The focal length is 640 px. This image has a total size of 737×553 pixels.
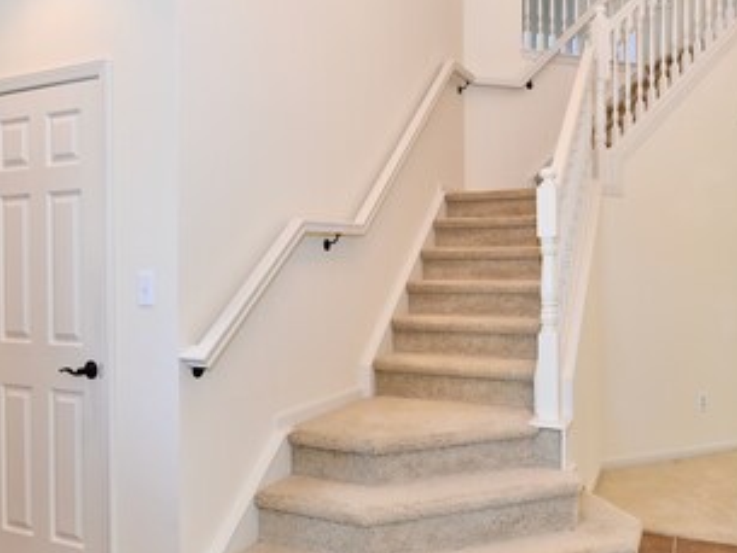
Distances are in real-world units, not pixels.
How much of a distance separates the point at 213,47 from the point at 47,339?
1.34 meters

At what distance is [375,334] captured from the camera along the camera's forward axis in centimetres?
352

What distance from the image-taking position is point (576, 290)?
324 cm

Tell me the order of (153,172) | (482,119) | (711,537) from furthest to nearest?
(482,119), (711,537), (153,172)

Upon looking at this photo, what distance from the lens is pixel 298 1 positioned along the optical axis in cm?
300

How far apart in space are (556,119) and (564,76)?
400 mm

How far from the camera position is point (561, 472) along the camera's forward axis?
267 cm

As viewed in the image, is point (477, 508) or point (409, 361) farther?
point (409, 361)

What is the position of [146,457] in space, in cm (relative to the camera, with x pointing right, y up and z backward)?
(-79, -66, -241)

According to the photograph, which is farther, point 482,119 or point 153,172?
point 482,119

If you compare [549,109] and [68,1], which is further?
[549,109]

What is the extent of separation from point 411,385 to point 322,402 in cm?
51

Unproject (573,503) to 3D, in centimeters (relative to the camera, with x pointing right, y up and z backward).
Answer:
(86, -94, -259)

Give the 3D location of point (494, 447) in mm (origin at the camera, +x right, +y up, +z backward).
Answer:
(560, -749, -2765)

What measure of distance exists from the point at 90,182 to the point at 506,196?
8.41 feet

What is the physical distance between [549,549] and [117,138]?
2.26m

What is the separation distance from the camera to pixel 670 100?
13.7ft

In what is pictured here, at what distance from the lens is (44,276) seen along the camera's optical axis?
272cm

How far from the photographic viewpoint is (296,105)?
2979mm

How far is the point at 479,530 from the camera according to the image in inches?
98.7

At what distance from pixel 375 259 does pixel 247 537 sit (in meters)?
1.57

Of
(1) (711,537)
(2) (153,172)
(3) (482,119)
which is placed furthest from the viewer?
(3) (482,119)

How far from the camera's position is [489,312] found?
358 cm
